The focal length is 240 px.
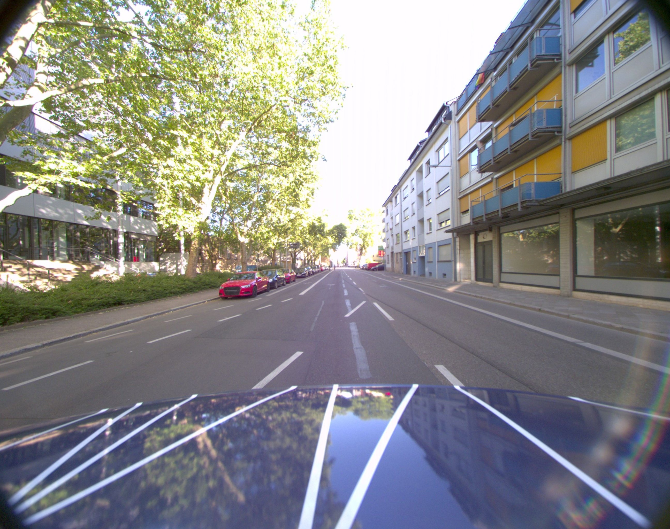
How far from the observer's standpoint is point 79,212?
19542 millimetres

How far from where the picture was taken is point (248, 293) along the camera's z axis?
11964 millimetres

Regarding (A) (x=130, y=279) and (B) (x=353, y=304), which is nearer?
(B) (x=353, y=304)

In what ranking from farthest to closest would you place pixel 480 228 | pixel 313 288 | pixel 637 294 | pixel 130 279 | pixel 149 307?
pixel 313 288
pixel 480 228
pixel 130 279
pixel 149 307
pixel 637 294

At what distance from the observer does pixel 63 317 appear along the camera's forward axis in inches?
293

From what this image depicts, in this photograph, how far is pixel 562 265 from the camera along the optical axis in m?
9.18

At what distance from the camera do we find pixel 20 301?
6.66 m

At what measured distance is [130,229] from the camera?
24.2 m

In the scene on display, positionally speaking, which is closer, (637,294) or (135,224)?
(637,294)

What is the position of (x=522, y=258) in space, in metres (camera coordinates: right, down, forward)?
(10.08, -0.49, 12.77)

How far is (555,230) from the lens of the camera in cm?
1104

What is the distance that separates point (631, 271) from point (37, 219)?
38.0m

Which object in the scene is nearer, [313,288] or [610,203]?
[610,203]

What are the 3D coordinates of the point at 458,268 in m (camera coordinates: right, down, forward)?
(8.88, 0.07, 17.13)

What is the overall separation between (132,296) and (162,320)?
3.53 meters

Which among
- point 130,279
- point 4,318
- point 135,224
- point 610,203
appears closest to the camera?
point 4,318

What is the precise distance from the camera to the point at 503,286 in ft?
41.4

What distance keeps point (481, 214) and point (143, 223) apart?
31.9 metres

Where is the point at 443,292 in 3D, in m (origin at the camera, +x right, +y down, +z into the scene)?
(6.18, 1.49, 13.61)

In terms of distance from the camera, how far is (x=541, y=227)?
10.2 m

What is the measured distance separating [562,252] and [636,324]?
4144 mm

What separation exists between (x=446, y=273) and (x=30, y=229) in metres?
31.6

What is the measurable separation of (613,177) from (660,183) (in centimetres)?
140
